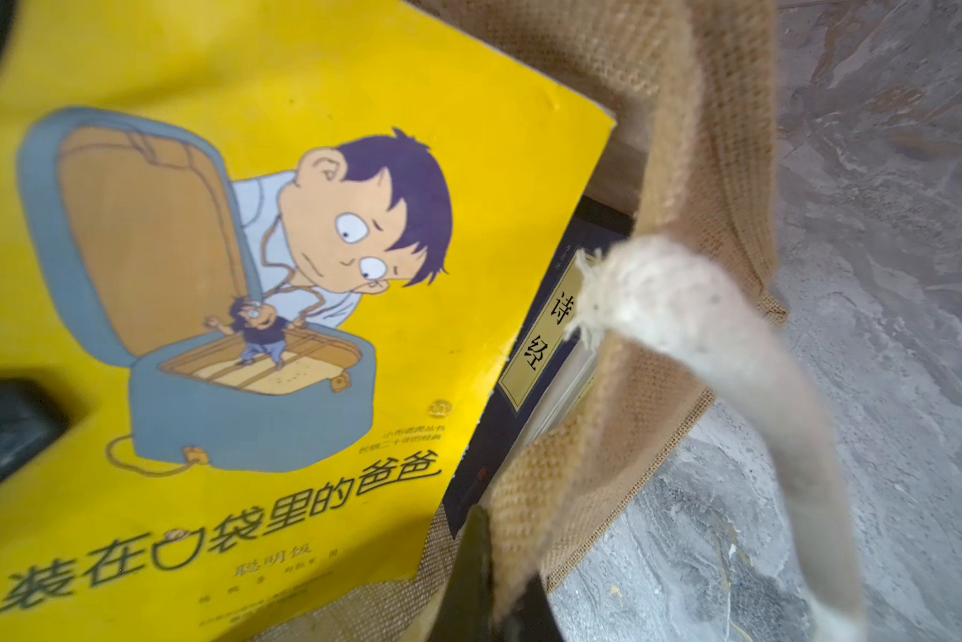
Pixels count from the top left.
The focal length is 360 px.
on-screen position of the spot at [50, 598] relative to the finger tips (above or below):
Below.
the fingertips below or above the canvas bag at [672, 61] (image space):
Below.
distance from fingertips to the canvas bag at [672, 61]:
0.10 m.
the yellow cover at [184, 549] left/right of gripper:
Left.
